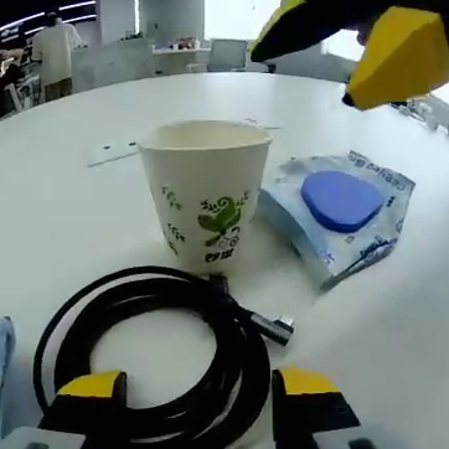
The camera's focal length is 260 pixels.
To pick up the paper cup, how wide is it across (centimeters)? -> 5.6 cm
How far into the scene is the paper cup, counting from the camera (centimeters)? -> 10.9 cm
